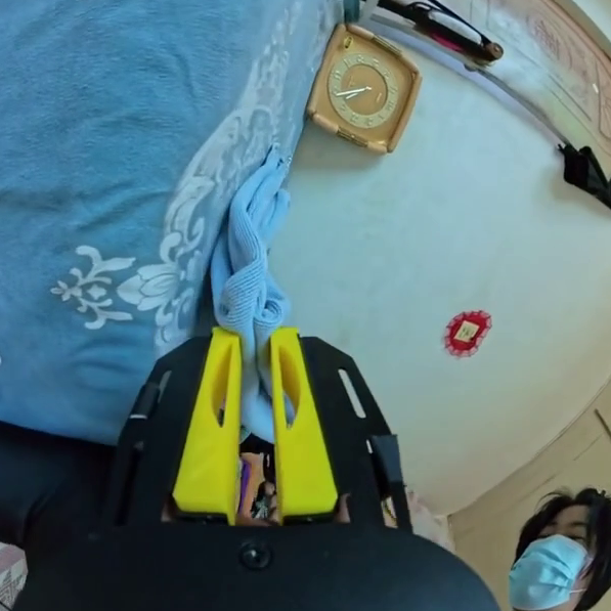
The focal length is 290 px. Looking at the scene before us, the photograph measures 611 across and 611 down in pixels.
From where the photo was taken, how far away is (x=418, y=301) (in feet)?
5.941

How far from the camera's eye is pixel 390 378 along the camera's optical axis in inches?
83.08

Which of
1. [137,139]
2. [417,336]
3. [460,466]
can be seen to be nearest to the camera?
[137,139]

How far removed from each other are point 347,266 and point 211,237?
4.854 feet

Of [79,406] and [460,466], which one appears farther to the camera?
[460,466]

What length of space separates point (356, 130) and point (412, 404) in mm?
2015

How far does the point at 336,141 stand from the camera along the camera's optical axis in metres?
1.371

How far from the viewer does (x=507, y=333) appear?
6.238ft

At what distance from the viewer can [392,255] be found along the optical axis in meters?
1.673

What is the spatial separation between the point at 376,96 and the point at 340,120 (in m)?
0.239

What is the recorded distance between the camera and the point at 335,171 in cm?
144.7

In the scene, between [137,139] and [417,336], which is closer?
[137,139]

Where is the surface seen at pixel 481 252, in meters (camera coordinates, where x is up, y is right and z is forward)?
(0.349, 1.109, 1.640)

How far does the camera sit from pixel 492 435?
244.5 cm

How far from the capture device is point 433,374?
2.088 m

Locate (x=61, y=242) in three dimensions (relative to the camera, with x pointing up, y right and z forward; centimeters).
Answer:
(5.0, -16.5, 15.0)

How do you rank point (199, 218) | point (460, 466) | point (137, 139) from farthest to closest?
point (460, 466)
point (199, 218)
point (137, 139)

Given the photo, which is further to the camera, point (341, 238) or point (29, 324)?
point (341, 238)

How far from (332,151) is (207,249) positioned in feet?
4.491

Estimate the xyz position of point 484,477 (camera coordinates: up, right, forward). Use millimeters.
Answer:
(-2028, 2361, 2848)

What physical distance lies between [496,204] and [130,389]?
1.966 m

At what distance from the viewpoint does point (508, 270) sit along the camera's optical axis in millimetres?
1687

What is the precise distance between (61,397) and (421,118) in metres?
1.777
